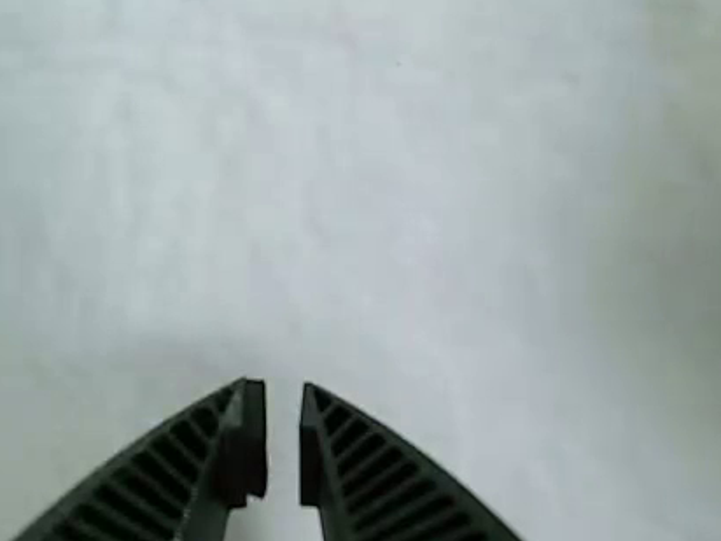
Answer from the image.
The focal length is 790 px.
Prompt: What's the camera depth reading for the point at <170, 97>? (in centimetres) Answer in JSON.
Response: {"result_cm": 16.4}

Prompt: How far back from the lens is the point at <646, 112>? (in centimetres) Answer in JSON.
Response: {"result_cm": 15.6}

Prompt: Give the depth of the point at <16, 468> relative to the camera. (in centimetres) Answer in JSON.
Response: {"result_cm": 15.1}

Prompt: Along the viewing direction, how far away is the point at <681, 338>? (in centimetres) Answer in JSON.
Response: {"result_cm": 14.7}

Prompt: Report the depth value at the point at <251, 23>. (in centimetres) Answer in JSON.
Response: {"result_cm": 16.6}

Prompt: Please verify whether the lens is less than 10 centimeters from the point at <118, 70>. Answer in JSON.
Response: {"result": false}

